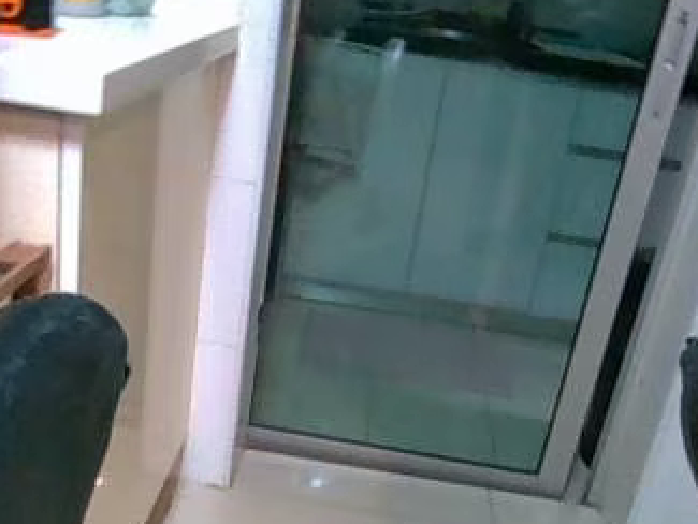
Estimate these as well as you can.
Q1. what is distance of point (162, 7) to the camera
A1. 119.9 cm.

Q2. the depth at point (132, 267)?
A2. Somewhere near 96.6 cm.

Q3. What is the distance between point (696, 104) and point (162, 7), measured point to point?
A3. About 77.9 cm.

Q4. In terms of depth, which comes first from the camera: point (74, 183) or point (263, 80)?
A4. Point (74, 183) is nearer the lens.

Q5. Which is the far one, point (649, 168) or point (190, 142)?
A5. Point (649, 168) is further.

Q6. What's the depth of point (696, 104) in this frame?
A6. Estimated at 128.3 cm.

